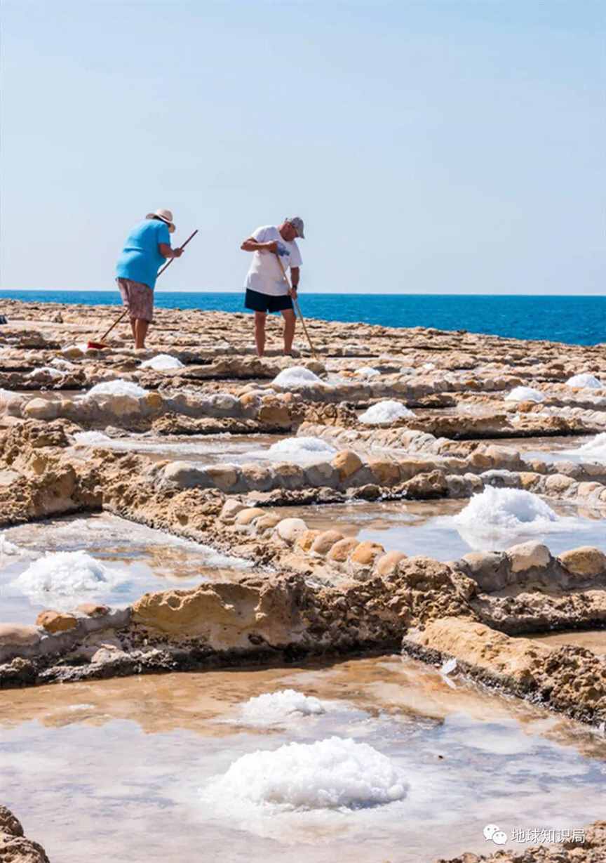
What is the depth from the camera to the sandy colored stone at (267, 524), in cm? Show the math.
Edge pixels: (255, 531), (279, 515)
Actual size across the view ≈ 11.3 cm
Size in pixels = √((279 − 255)² + (531 − 515)²) = 29 px
Focal length ≈ 1420 px
Depth = focal length × actual size ÷ size in pixels = 1420 × 11.3 ÷ 29 = 553.3 cm
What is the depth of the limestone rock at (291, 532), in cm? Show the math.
Edge pixels: (281, 539), (302, 519)
Actual size across the view ≈ 11.1 cm
Size in pixels = √((302 − 281)² + (539 − 519)²) = 29 px
Depth = focal length × actual size ÷ size in pixels = 1420 × 11.1 ÷ 29 = 543.5 cm
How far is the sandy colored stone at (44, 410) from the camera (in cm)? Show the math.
Edge pixels: (24, 406), (59, 412)
Actual size across the view ≈ 24.0 cm
Size in pixels = √((59 − 24)² + (412 − 406)²) = 36 px
Depth = focal length × actual size ÷ size in pixels = 1420 × 24.0 ÷ 36 = 946.7 cm
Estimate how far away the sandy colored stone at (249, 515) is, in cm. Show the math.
Edge pixels: (235, 525), (260, 508)
Actual size across the view ≈ 12.3 cm
Size in pixels = √((260 − 235)² + (525 − 508)²) = 30 px
Depth = focal length × actual size ÷ size in pixels = 1420 × 12.3 ÷ 30 = 582.2 cm
